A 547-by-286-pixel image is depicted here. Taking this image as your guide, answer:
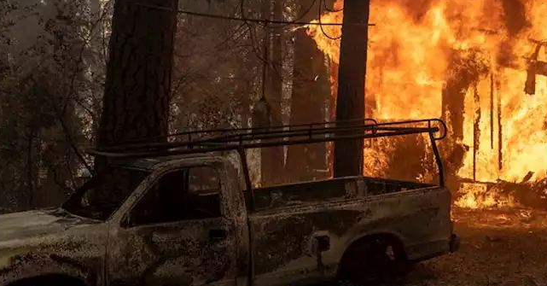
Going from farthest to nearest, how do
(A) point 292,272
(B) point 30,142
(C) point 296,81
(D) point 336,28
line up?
(C) point 296,81 → (D) point 336,28 → (B) point 30,142 → (A) point 292,272

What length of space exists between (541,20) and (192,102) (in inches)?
402

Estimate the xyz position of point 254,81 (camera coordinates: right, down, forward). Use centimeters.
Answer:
(-65, -225, 2294)

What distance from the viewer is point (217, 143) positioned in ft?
23.0

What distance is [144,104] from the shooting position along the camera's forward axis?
7927mm

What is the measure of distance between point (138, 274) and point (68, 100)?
8797 millimetres

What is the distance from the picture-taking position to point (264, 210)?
6627 millimetres

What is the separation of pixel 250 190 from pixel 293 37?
51.6 feet

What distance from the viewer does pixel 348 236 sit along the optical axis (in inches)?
273

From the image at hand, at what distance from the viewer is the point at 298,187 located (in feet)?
27.2

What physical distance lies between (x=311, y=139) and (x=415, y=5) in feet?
30.1

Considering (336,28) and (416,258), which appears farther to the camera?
(336,28)

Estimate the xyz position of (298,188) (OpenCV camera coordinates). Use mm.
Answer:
(338, 586, 8310)

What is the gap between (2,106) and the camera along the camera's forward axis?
1510 centimetres

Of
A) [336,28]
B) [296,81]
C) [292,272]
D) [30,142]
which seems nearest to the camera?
[292,272]

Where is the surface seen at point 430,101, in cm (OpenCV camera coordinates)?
(418, -110, 1631)

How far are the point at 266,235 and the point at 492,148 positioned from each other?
1109 centimetres

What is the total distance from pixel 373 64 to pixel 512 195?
4.80 m

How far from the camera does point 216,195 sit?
7114 millimetres

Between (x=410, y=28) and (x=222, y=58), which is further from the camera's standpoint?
(x=222, y=58)

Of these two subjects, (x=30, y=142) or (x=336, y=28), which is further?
(x=336, y=28)

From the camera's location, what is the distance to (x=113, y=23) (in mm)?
7897

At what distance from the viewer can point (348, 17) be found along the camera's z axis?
10459 millimetres
